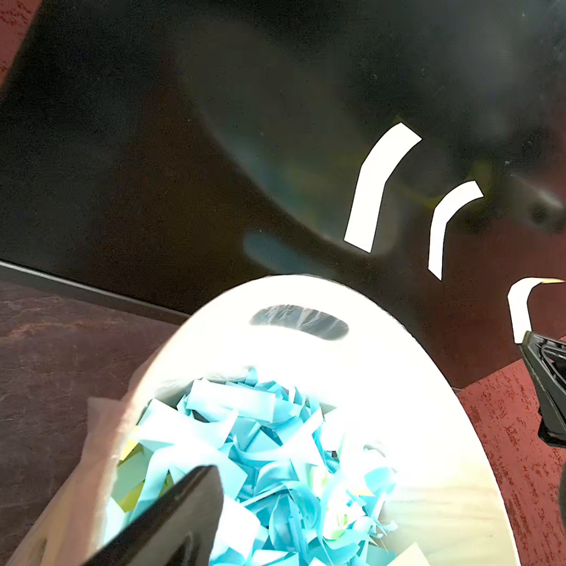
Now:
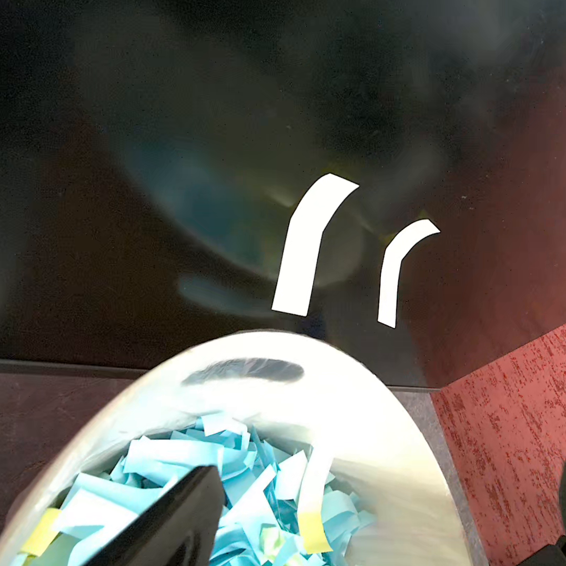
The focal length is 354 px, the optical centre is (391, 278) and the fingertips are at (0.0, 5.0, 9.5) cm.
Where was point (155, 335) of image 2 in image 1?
[219, 286]
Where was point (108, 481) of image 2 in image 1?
[175, 410]
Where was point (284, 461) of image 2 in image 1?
[329, 413]
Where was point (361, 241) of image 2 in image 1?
[408, 210]
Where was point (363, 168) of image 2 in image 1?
[427, 121]
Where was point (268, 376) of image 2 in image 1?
[316, 332]
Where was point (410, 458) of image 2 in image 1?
[449, 431]
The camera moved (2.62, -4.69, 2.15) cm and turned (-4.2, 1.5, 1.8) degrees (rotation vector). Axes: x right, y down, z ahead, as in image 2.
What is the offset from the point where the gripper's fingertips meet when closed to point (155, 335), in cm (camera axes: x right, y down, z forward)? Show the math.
Same point in image 1: (219, 286)
Lens distortion: small
Without the rotation = (219, 286) rotated by (4.2, -1.5, -1.8) degrees = (207, 266)
Disparity in y = 266 - 335 = -69 px
Pixels from centre = 266 - 278 = -12 px
Depth = (focal length * move down - pixels from centre * move ahead) / disparity = (354 * (-4.69) - (-12) * 2.15) / (-69) = (-1660.26 - (-25.8)) / (-69) = -1634.46 / (-69) = 23.7 cm
Right of the camera: about -15.8 cm
Down from the camera: about 3.6 cm
From the fingertips = (right, down, depth) - fingertips = (-15.8, 3.6, 23.7) - (0.0, 5.0, 9.5) = (-15.8, -1.4, 14.2) cm
Would closing now pinch that exact spot? no
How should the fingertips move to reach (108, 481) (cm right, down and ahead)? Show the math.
Same point in image 1: (175, 410)
Lens distortion: small
Without the rotation = (175, 410) rotated by (4.2, -1.5, -1.8) degrees = (172, 390)
Disparity in y = 390 - 481 = -91 px
Pixels from centre = 390 - 278 = 112 px
Depth = (focal length * move down - pixels from centre * move ahead) / disparity = (354 * (-4.69) - 112 * 2.15) / (-91) = (-1660.26 - 240.8) / (-91) = -1901.06 / (-91) = 20.9 cm
Right of the camera: about -16.7 cm
Down from the camera: about 11.2 cm
From the fingertips = (right, down, depth) - fingertips = (-16.7, 11.2, 20.9) - (0.0, 5.0, 9.5) = (-16.7, 6.2, 11.4) cm
Would closing now pinch that exact spot? no
